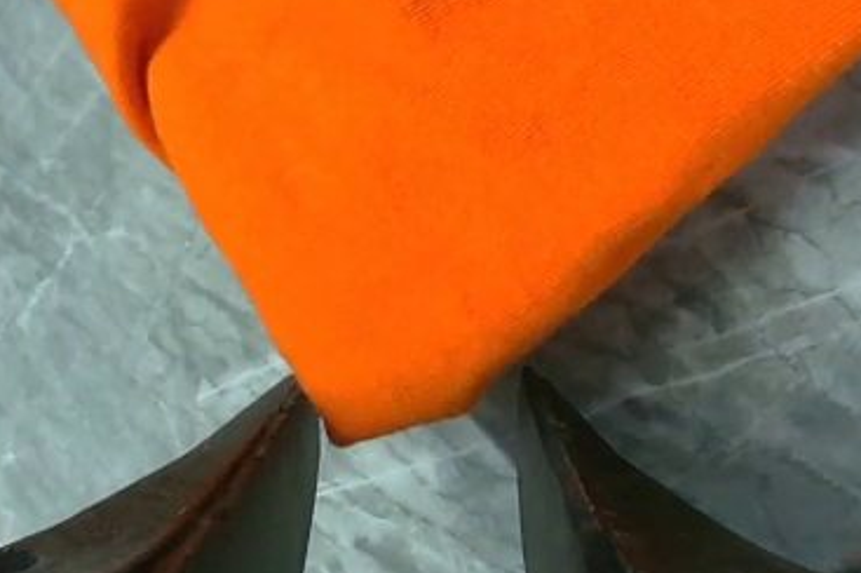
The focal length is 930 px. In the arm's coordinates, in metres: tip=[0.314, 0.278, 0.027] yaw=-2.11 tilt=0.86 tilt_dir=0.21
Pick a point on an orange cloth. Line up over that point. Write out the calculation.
Orange cloth: pixel (446, 1)
Going straight down, the gripper lands at: (466, 373)
Gap right in the picture ≈ 0.018 m (measured in the arm's xy plane; from this camera angle, the point appears left of the landing spot)
Gap up in the picture ≈ 0.061 m
Picture right, in the arm's axes = (cos(yaw), sin(yaw)) = (cos(-2.11), sin(-2.11)) = (-0.513, -0.858)
Picture up, in the arm's axes = (-sin(yaw), cos(yaw)) = (0.858, -0.513)
Move = gap right × picture right + gap up × picture up = 0.018 × (-0.513, -0.858) + 0.061 × (0.858, -0.513) = (0.043, -0.047) m
Goal = tip + move = (0.314, 0.278) + (0.043, -0.047) = (0.357, 0.231) m
Distance to move = √(0.043² + (-0.047)²) = 0.064 m
Lined up before the move (within 0.02 m)? 0.064 ≥ 0.02, so no
